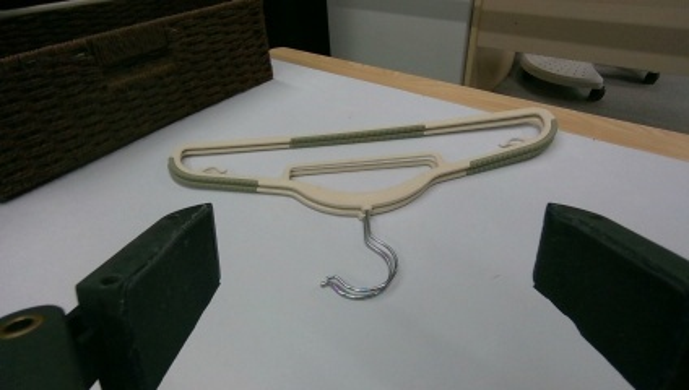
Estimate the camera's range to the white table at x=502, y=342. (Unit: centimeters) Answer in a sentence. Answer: The distance between the camera and the white table at x=502, y=342 comes out to 21.0 cm.
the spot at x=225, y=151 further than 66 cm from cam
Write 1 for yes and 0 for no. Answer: 0
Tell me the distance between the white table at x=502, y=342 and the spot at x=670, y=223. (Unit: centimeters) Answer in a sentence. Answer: Taking depth into account, the white table at x=502, y=342 and the spot at x=670, y=223 are 17.7 cm apart.
